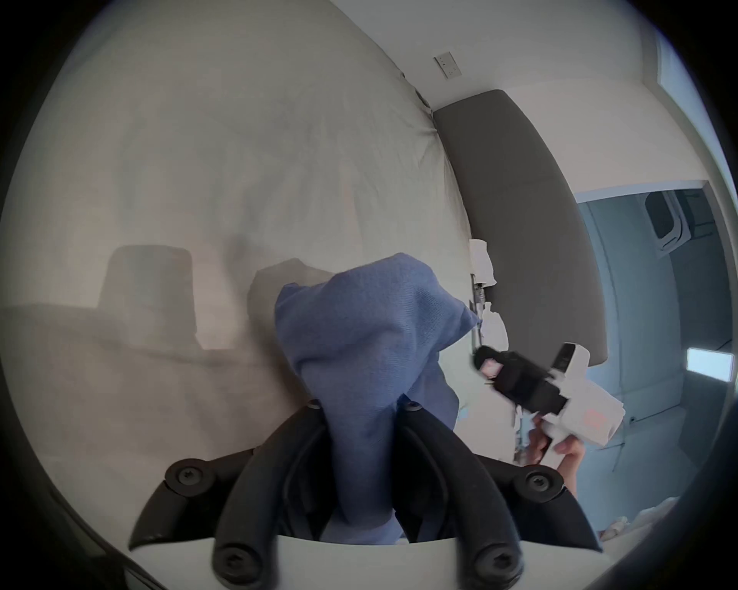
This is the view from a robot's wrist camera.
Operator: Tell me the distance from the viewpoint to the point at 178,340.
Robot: The point at 178,340 sits about 76 mm away.
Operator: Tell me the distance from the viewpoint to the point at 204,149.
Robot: The point at 204,149 sits about 89 mm away.
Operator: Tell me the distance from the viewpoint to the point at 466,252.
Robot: The point at 466,252 sits about 667 mm away.
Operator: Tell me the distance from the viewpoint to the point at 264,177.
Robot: The point at 264,177 sits about 126 mm away.
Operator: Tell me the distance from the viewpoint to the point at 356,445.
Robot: The point at 356,445 sits about 76 mm away.
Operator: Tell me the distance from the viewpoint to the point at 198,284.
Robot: The point at 198,284 sits about 89 mm away.
